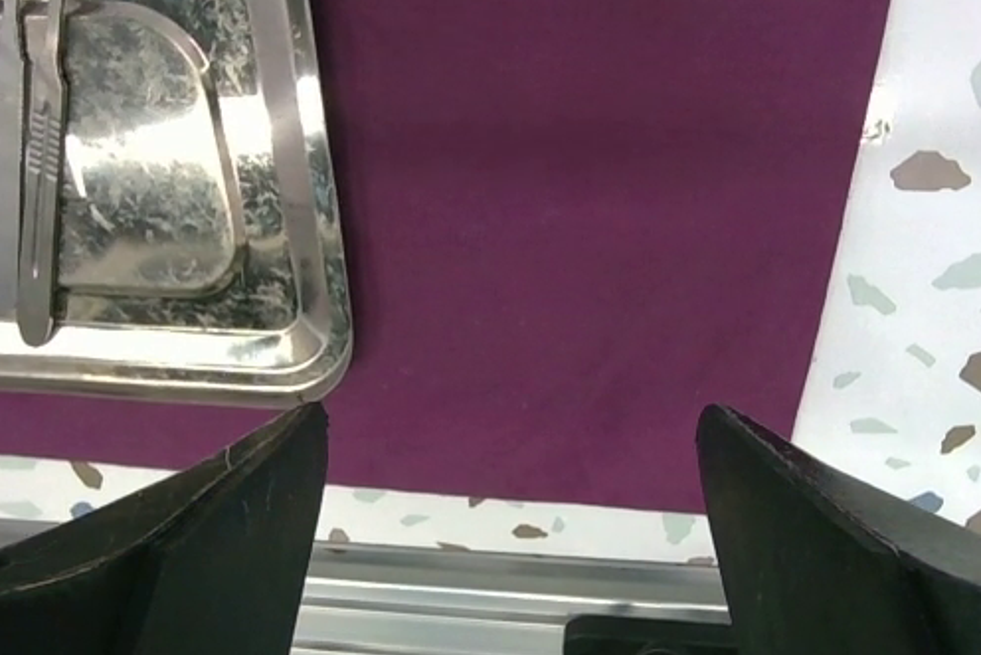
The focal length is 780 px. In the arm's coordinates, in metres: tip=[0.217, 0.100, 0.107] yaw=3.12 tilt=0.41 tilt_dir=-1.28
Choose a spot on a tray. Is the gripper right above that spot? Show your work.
Tray: pixel (200, 254)
Where the gripper would land: (556, 239)
Offset right in the picture ≈ -0.115 m
Offset up in the picture ≈ -0.011 m
Picture right, in the arm's axes = (cos(yaw), sin(yaw)) = (cos(3.12), sin(3.12)) = (-1.000, 0.022)
Picture up, in the arm's axes = (-sin(yaw), cos(yaw)) = (-0.022, -1.000)
Move = offset right × picture right + offset up × picture up = -0.115 × (-1.000, 0.022) + (-0.011) × (-0.022, -1.000) = (0.115, 0.008) m
New position = tip + move = (0.217, 0.100) + (0.115, 0.008) = (0.332, 0.108) m
Distance to move = √(0.115² + 0.008²) = 0.115 m
Lined up (within 0.02 m)? 0.115 ≥ 0.02, so no
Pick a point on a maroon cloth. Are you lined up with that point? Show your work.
Maroon cloth: pixel (596, 46)
Where the gripper would land: (556, 239)
Offset right in the picture ≈ 0.010 m
Offset up in the picture ≈ 0.056 m
Picture right, in the arm's axes = (cos(yaw), sin(yaw)) = (cos(3.12), sin(3.12)) = (-1.000, 0.022)
Picture up, in the arm's axes = (-sin(yaw), cos(yaw)) = (-0.022, -1.000)
Move = offset right × picture right + offset up × picture up = 0.010 × (-1.000, 0.022) + 0.056 × (-0.022, -1.000) = (-0.011, -0.056) m
New position = tip + move = (0.217, 0.100) + (-0.011, -0.056) = (0.206, 0.044) m
Distance to move = √((-0.011)² + (-0.056)²) = 0.057 m
Lined up (within 0.02 m)? 0.057 ≥ 0.02, so no
